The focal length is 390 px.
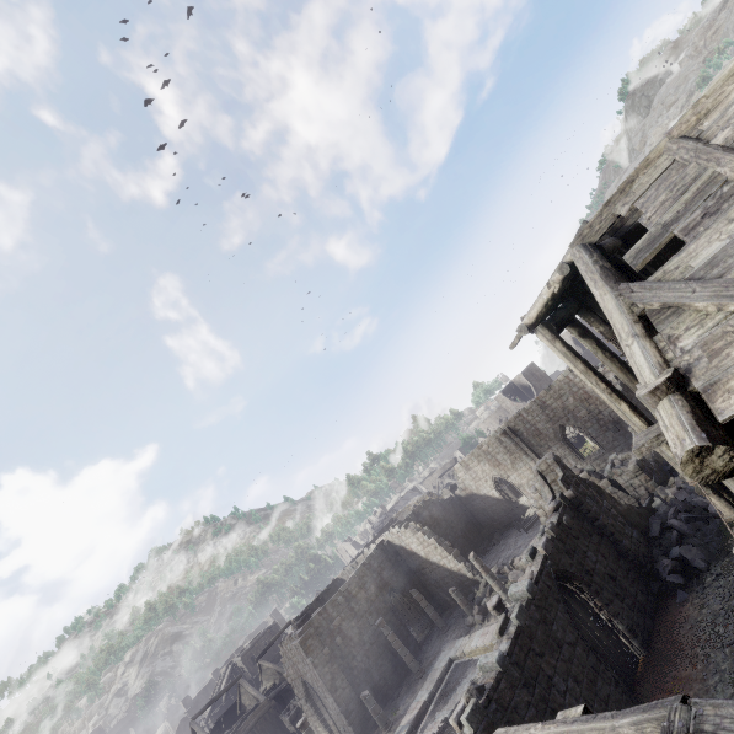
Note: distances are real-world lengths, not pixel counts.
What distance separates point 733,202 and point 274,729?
46388mm

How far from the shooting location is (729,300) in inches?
190

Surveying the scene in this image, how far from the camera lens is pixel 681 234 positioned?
21.1 feet

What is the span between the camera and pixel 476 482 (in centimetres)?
3732

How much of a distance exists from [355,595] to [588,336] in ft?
84.8

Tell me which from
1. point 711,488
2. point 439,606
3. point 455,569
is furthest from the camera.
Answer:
point 439,606

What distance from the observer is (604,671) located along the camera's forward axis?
1145 cm

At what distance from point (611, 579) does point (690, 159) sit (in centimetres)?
1345

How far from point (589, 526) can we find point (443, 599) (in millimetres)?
19686

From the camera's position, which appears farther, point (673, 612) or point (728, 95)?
point (673, 612)

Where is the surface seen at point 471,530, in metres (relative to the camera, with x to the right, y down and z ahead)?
(10.03, 15.61, 37.85)

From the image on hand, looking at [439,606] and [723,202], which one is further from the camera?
[439,606]

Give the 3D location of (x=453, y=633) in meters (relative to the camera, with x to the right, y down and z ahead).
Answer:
(5.72, 17.62, 26.27)

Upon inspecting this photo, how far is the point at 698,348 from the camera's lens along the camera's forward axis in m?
5.06

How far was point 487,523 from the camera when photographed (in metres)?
37.9

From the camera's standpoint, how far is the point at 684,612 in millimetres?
12779

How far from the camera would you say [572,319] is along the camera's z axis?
12.1 m

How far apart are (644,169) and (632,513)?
579 inches

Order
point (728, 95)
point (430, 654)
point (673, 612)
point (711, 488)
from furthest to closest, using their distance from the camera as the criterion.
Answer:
1. point (430, 654)
2. point (673, 612)
3. point (711, 488)
4. point (728, 95)

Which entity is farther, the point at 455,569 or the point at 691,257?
the point at 455,569

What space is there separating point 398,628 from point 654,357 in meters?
30.4

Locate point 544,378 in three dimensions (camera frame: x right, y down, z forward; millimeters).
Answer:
(27703, 1730, 61584)

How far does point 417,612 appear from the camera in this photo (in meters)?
30.6
